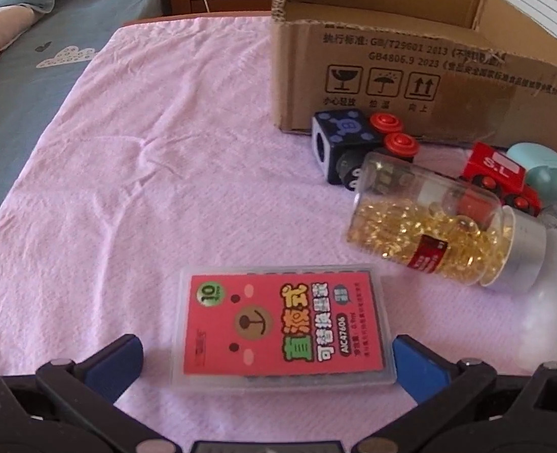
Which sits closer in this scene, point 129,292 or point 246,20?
point 129,292

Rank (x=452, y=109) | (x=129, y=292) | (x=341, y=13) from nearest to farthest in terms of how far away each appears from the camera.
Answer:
(x=129, y=292) → (x=452, y=109) → (x=341, y=13)

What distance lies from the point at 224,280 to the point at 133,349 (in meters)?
0.054

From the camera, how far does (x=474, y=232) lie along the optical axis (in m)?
0.148

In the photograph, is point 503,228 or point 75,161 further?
point 75,161

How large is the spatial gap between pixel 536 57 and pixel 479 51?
171mm

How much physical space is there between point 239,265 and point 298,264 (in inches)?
1.09

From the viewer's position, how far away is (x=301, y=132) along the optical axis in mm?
233

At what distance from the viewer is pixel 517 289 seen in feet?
0.481

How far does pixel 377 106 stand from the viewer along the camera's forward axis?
216 millimetres

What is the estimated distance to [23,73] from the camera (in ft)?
1.595

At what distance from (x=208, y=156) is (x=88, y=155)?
82mm

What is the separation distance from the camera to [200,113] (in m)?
0.250

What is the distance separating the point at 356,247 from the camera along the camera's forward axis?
0.599ft

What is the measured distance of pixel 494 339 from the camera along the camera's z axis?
15.1 centimetres

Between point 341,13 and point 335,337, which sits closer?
point 335,337

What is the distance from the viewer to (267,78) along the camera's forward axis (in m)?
0.283

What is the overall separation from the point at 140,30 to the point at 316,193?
305mm

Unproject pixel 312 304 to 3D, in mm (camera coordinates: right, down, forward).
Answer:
(15, 33, 159)

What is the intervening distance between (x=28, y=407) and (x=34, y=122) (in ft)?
1.466

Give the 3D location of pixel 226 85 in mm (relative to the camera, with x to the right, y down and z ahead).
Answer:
(-39, -109, 275)

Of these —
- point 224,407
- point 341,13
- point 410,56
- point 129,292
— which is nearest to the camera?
point 224,407

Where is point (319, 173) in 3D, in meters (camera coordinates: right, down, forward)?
(0.023, -0.030, 0.214)
